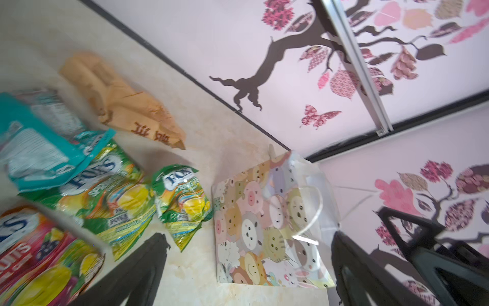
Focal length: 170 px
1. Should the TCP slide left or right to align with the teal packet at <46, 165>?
It's left for the teal packet at <46, 165>.
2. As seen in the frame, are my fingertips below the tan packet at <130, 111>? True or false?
True.
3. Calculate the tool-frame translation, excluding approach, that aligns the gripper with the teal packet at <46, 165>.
Shift 274 millimetres left and 41 millimetres down.
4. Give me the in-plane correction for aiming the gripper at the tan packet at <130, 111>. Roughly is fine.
That's 208 millimetres left and 1 millimetre up.
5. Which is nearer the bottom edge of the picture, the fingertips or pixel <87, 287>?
Pixel <87, 287> is nearer the bottom of the picture than the fingertips.
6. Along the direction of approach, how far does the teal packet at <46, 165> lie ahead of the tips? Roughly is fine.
Around 141 millimetres to go.
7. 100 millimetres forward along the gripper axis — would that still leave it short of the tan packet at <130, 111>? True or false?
true
